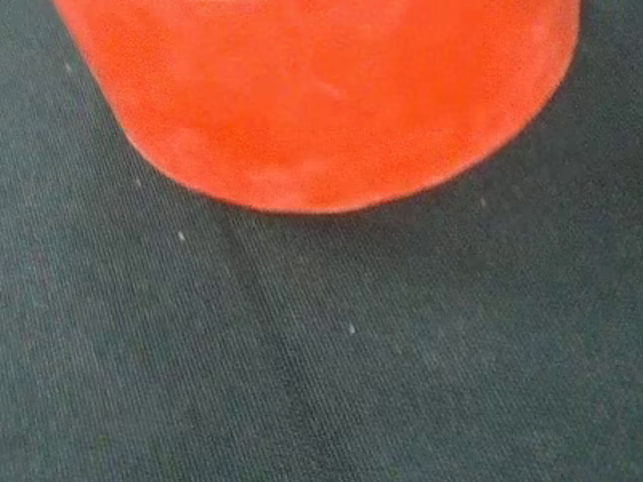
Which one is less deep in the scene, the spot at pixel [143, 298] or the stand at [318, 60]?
The stand at [318, 60].
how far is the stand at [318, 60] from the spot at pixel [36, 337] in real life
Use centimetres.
6.8 centimeters.
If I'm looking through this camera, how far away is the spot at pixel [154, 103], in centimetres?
15.3 centimeters.
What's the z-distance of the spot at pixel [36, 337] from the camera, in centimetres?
16.2 centimeters.
